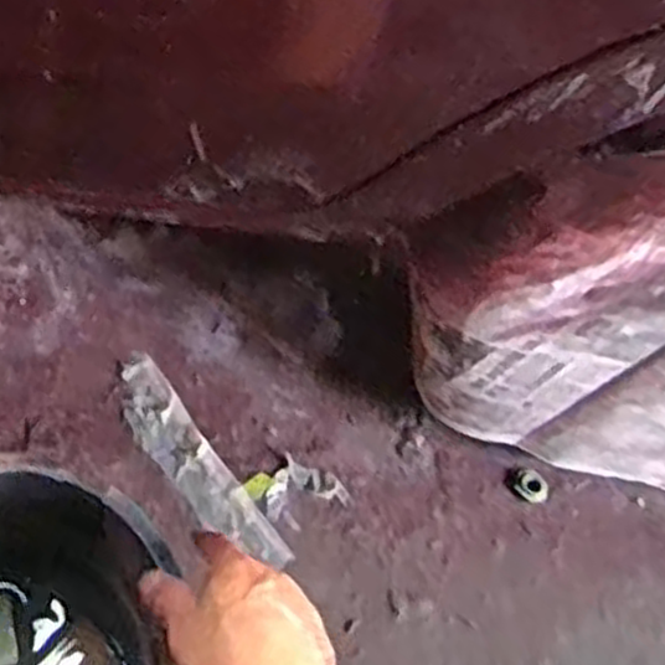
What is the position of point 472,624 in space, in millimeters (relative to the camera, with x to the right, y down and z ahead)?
(112, 241, 891)

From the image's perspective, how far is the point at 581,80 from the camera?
520mm

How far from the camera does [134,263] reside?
1.051 meters

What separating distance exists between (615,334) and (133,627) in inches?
17.34

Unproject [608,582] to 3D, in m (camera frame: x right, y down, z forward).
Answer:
(0.244, 0.216, 0.958)

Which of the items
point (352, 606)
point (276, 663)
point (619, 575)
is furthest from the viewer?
point (619, 575)

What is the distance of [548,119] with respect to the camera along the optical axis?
0.549 metres

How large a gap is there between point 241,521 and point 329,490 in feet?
0.311

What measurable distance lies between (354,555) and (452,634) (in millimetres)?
103

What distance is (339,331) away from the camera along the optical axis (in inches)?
41.27

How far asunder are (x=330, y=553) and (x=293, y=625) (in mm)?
382

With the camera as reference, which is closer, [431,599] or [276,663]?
[276,663]

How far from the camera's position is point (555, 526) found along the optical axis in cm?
98.6

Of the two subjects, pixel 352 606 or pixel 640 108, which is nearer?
pixel 640 108

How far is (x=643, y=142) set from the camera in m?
0.603

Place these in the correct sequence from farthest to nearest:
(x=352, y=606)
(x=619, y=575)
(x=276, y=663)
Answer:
1. (x=619, y=575)
2. (x=352, y=606)
3. (x=276, y=663)

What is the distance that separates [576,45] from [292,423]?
58.1 cm

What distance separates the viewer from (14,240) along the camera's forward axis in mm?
1018

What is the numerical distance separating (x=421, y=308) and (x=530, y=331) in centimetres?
9.1

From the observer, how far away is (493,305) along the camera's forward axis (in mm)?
774

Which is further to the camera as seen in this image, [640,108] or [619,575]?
[619,575]

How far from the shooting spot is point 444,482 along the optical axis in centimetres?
98.6

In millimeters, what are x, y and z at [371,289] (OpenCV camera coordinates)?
(39, -52, 1035)
